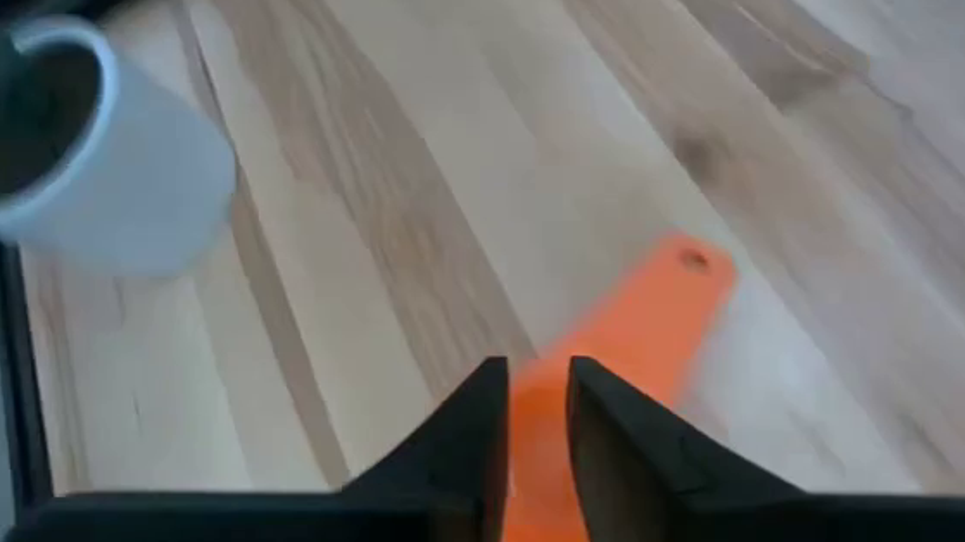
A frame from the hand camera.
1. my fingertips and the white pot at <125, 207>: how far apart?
0.213 m
